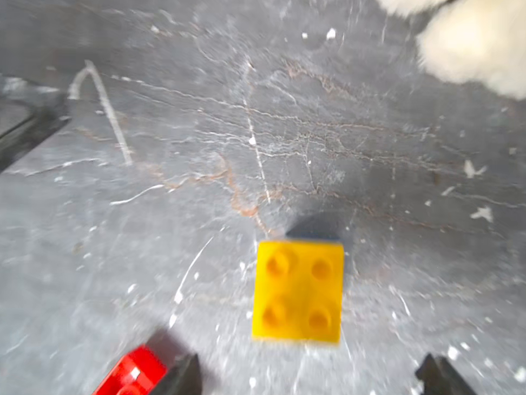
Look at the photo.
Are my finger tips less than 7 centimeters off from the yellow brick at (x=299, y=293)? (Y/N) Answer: Y
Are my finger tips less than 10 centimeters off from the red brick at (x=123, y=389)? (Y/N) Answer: N
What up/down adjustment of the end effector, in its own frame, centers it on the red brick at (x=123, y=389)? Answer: down: 8.8 centimeters
